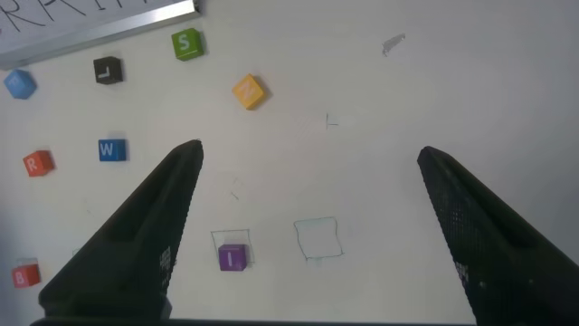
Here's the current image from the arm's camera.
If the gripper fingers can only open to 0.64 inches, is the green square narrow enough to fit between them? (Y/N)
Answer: N.
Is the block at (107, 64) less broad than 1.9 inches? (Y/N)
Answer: Y.
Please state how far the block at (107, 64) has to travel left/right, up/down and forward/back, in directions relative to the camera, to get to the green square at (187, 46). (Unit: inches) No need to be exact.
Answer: Right 4 inches, up 0 inches, back 1 inch.
